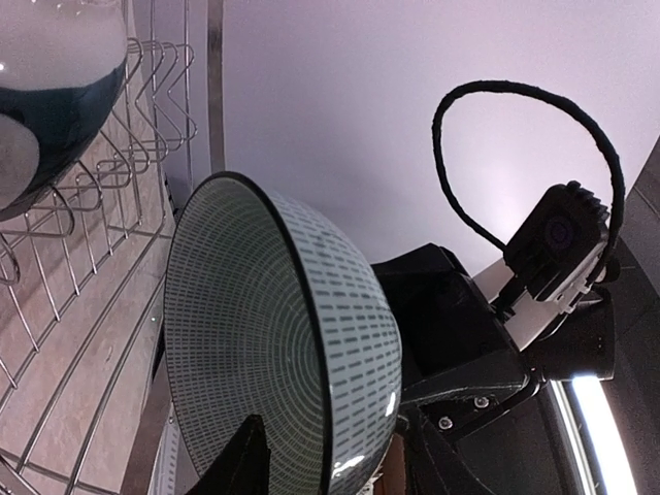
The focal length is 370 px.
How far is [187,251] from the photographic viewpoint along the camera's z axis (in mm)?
135

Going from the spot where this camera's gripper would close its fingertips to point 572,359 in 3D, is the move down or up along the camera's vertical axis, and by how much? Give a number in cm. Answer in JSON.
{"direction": "down", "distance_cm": 2.5}

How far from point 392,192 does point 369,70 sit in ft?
0.695

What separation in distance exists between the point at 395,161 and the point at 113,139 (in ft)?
1.309

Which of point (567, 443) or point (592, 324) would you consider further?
point (567, 443)

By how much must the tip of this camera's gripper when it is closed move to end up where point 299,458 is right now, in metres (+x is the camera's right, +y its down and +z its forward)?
(-0.012, 0.022, 0.018)

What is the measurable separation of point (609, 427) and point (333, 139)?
75.6 centimetres

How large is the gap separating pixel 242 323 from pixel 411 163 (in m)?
0.472

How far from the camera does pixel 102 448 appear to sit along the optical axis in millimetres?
246

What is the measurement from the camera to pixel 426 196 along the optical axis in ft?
1.975

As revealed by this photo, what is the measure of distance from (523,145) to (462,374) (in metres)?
0.536

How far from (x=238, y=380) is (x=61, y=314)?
17.8 cm

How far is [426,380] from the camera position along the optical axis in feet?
0.407

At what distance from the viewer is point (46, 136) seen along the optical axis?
0.069 metres

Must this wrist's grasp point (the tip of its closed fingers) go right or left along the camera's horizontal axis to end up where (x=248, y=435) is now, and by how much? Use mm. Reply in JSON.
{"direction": "left", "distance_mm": 22}

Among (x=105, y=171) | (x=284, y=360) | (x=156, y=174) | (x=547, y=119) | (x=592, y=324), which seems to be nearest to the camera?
(x=284, y=360)

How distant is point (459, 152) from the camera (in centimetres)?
54.3

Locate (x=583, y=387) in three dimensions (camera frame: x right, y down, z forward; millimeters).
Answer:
(531, 293, 602)

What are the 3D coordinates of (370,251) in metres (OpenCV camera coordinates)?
(0.074, 0.005, 0.685)

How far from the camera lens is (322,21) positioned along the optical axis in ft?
1.289

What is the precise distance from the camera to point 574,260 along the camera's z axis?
0.439 ft

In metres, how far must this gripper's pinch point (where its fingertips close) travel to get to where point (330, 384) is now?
0.032

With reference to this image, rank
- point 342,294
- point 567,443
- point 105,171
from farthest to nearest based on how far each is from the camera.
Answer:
point 567,443, point 105,171, point 342,294

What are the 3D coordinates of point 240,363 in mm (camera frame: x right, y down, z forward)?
(-36, 46, 137)

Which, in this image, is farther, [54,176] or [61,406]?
[61,406]

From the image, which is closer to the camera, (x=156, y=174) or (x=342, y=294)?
(x=342, y=294)

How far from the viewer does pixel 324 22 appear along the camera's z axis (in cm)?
39.4
